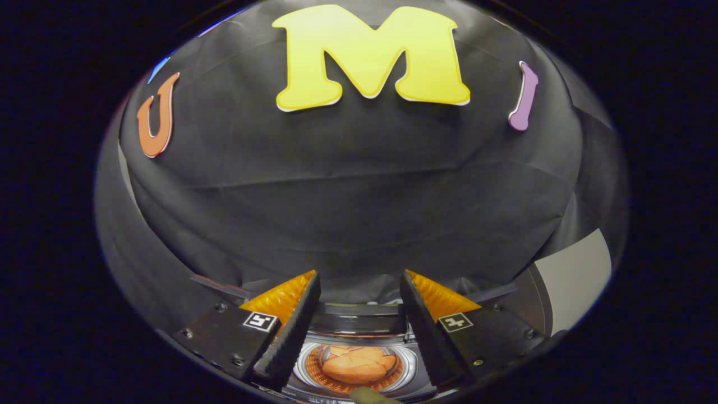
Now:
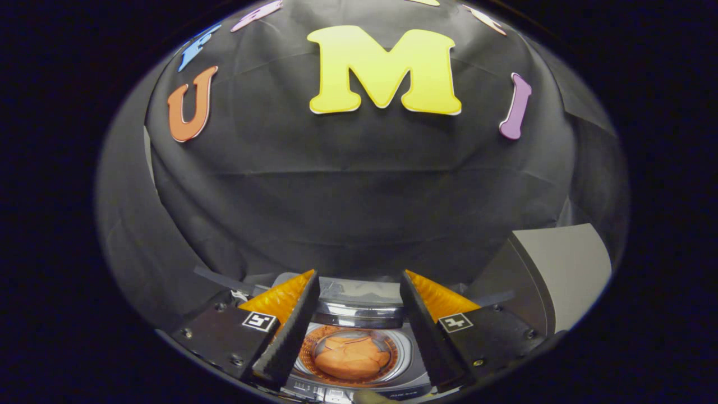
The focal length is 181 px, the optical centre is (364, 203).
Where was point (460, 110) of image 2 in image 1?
[469, 99]
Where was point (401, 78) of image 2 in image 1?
[394, 61]
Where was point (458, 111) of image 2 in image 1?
[466, 100]
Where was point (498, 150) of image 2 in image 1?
[505, 142]
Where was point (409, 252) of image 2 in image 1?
[408, 253]
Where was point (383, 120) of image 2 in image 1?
[372, 114]
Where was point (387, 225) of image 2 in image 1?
[383, 230]
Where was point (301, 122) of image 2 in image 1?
[271, 123]
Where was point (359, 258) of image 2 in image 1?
[356, 262]
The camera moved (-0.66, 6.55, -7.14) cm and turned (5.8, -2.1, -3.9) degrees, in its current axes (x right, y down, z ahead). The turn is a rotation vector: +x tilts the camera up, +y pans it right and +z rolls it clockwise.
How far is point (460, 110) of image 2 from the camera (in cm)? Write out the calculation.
Match in image 1: (469, 99)
Lens distortion: too large to triangulate
Depth ≈ 35.5 cm
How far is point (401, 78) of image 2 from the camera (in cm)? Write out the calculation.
Match in image 1: (394, 61)
Lens distortion: too large to triangulate
Depth ≈ 31.5 cm
